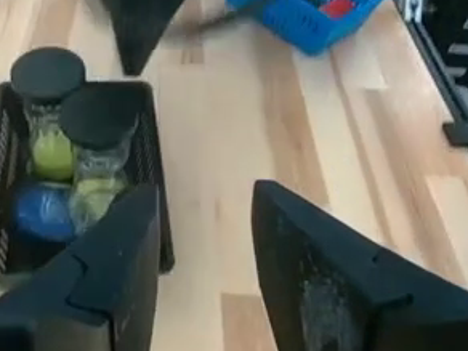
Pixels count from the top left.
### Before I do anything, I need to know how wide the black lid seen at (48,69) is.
Around 46 millimetres, I'd say.

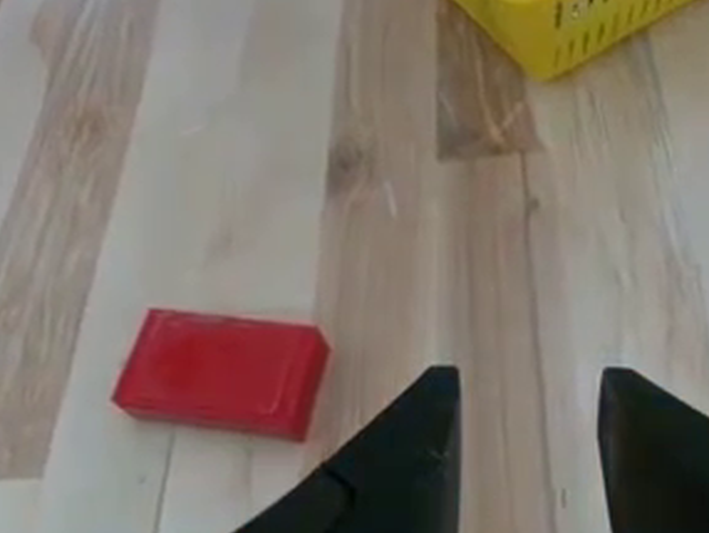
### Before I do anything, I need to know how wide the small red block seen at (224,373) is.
Around 35 millimetres, I'd say.

